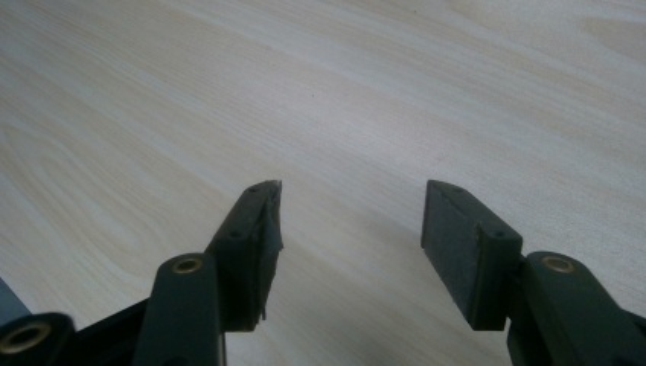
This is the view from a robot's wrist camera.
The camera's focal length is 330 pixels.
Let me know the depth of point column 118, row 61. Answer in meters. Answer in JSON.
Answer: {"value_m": 0.210}
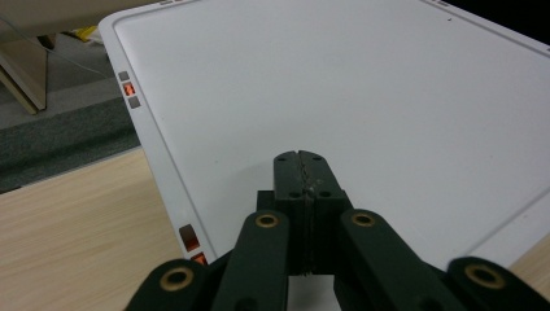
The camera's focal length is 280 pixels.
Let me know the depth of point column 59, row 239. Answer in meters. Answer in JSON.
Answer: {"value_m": 0.273}
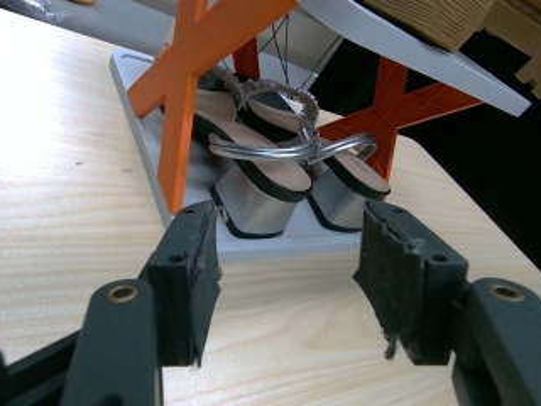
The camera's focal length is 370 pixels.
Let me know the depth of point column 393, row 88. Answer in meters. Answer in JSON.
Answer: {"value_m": 0.378}
